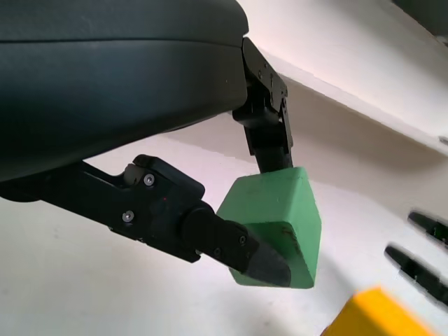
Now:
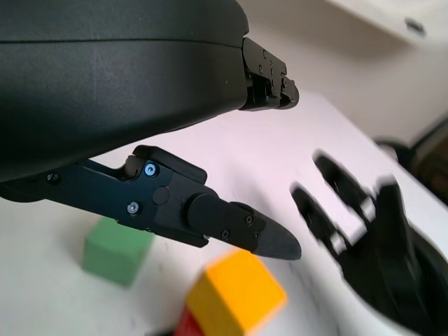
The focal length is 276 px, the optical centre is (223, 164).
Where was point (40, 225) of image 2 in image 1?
[147, 251]
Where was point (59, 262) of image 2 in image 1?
[166, 285]
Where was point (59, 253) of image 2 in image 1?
[164, 278]
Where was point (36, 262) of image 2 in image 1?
[147, 281]
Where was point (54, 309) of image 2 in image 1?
[168, 326]
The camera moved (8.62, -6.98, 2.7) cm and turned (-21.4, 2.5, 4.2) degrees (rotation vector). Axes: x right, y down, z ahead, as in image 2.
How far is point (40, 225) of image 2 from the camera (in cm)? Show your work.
In image 1: (147, 251)
Lens distortion: small
Without the rotation = (147, 251) rotated by (21.4, -2.5, -4.2) degrees = (140, 151)
Parallax in x = 140 - 40 = 100 px
Pixels from centre = 140 - 223 = -83 px
Depth = (focal length · move right - pixels from centre · move ahead) / parallax = (276 · 8.62 - (-83) · 2.7) / 100 = (2379.12 - (-224.1)) / 100 = 2603.22 / 100 = 26.0 cm
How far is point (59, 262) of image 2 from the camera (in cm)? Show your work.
In image 1: (166, 285)
Lens distortion: small
Without the rotation = (166, 285) rotated by (21.4, -2.5, -4.2) degrees = (163, 179)
Parallax in x = 163 - 59 = 104 px
Pixels from centre = 163 - 223 = -60 px
Depth = (focal length · move right - pixels from centre · move ahead) / parallax = (276 · 8.62 - (-60) · 2.7) / 104 = (2379.12 - (-162)) / 104 = 2541.12 / 104 = 24.4 cm
